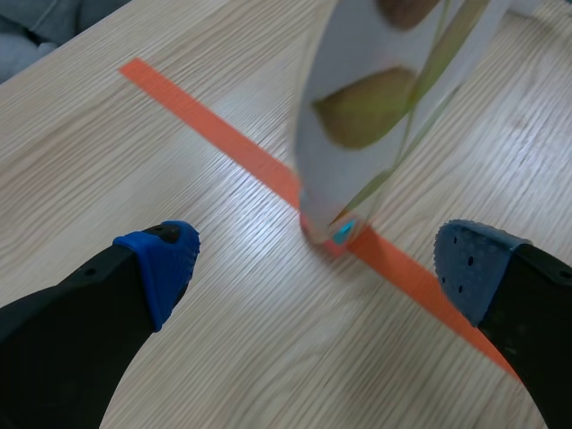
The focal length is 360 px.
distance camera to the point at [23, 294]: 21 centimetres
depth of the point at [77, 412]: 7 centimetres
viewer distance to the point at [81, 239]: 22 centimetres
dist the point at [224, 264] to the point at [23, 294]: 12 centimetres
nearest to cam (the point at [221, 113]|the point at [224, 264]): the point at [224, 264]
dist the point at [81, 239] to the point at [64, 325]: 18 centimetres
